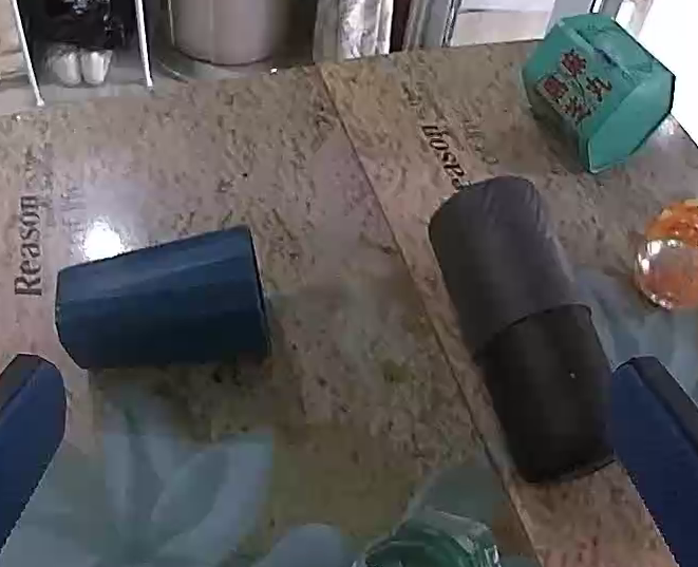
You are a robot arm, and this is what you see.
distance from camera to the black cylinder flask:
33.3 cm
teal box pixel:
(597, 91)
dark blue cup in frame:
yes
